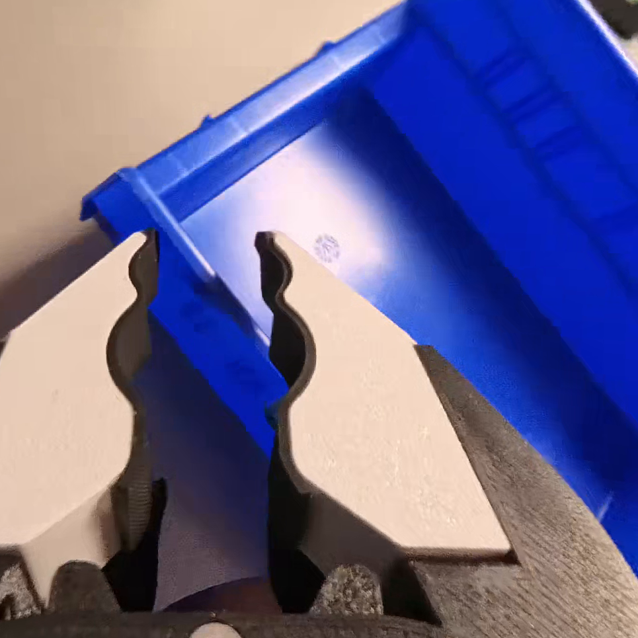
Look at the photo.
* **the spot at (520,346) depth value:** 32.5 cm
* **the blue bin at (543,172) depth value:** 28.7 cm
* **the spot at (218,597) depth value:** 21.6 cm
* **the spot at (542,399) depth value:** 32.4 cm
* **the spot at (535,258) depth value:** 31.9 cm
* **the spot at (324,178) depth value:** 27.7 cm
